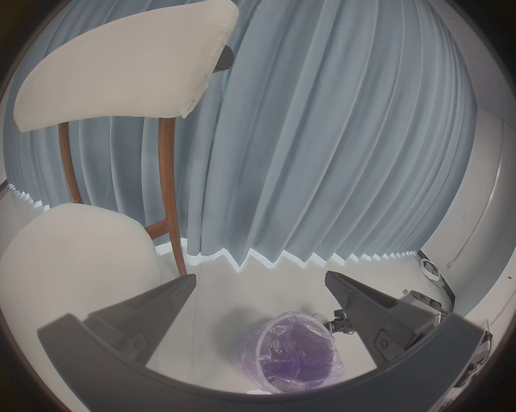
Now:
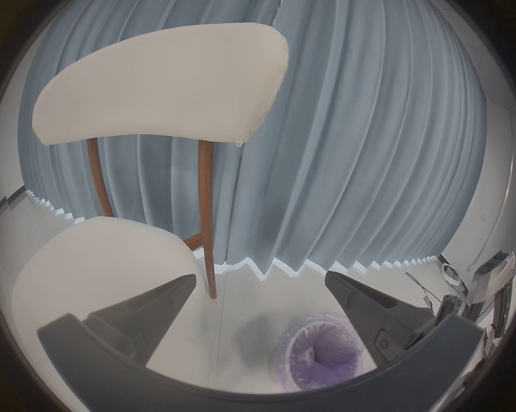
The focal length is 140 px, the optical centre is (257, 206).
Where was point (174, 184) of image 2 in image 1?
[144, 170]
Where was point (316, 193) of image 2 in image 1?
[293, 182]
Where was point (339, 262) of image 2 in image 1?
[317, 254]
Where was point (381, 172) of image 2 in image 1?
[360, 164]
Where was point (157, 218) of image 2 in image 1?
[129, 207]
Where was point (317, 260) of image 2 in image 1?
[294, 251]
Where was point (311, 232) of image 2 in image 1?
[287, 222]
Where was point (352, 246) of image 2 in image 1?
[330, 238]
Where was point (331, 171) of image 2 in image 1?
[308, 160]
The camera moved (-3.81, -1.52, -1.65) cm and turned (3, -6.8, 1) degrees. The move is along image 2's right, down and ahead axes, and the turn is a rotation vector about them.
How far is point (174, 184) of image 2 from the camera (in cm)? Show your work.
Match in image 1: (144, 170)
Lens distortion: too large to triangulate
Depth by eye ≈ 44.1 cm
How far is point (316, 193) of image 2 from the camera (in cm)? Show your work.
Match in image 1: (293, 182)
Lens distortion: small
Without the rotation = (293, 182) rotated by (-3, 6.8, -1) degrees = (311, 188)
Disparity in x = 311 - 316 = -5 px, too small to triangulate
Depth by eye ≈ 54.3 cm
